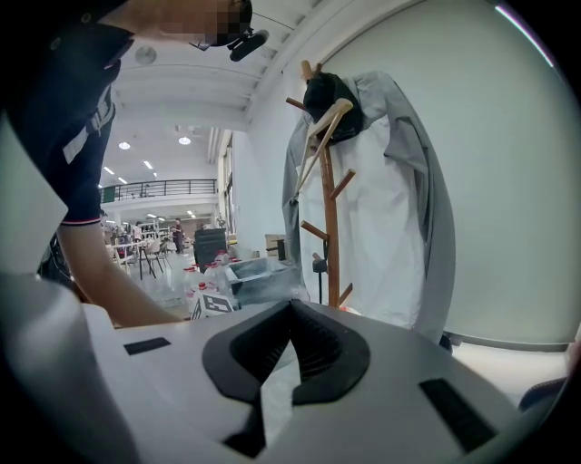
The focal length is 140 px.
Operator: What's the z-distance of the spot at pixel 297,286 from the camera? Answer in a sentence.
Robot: It's about 89.8 cm away.
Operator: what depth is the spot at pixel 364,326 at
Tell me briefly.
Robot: 6.2 cm.
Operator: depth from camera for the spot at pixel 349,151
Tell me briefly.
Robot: Roughly 32.6 cm from the viewpoint.
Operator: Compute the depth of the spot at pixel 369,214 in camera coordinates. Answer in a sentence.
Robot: That's 28.9 cm.
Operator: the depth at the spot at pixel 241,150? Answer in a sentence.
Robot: It's about 214.4 cm away.
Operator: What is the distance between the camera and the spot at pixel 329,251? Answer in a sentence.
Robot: I'd estimate 36.5 cm.
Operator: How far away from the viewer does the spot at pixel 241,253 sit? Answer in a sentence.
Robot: It's about 204.0 cm away.
